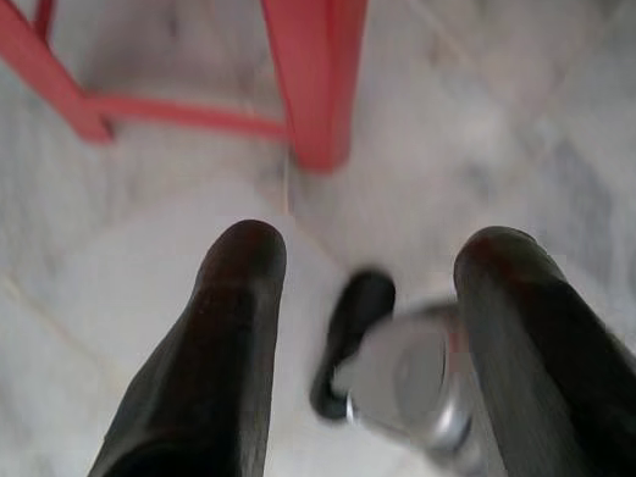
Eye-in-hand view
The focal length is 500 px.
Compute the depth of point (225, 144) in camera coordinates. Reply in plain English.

The distance from the camera to point (225, 144) is 63.8 cm.

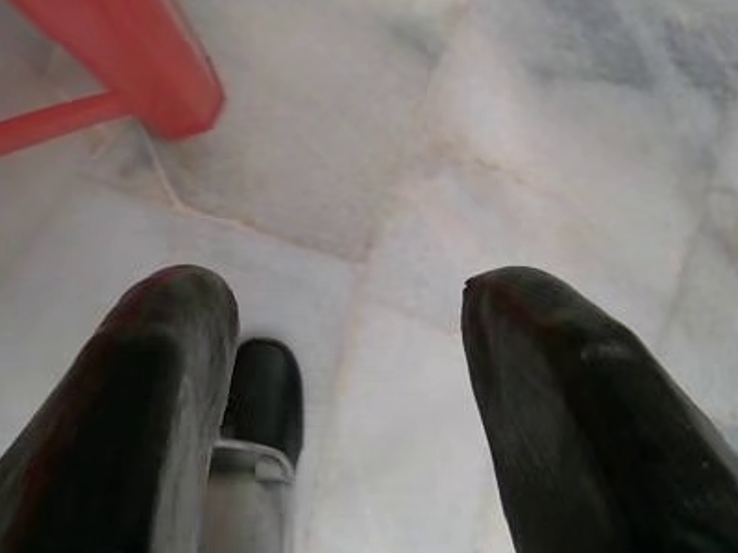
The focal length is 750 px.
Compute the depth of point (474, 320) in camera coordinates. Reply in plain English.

The distance from the camera to point (474, 320) is 10.3 cm.

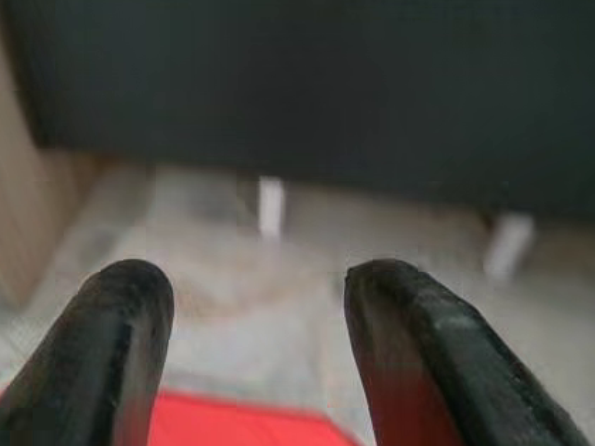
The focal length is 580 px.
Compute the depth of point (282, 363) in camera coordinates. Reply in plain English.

The distance from the camera to point (282, 363) is 88.9 cm.

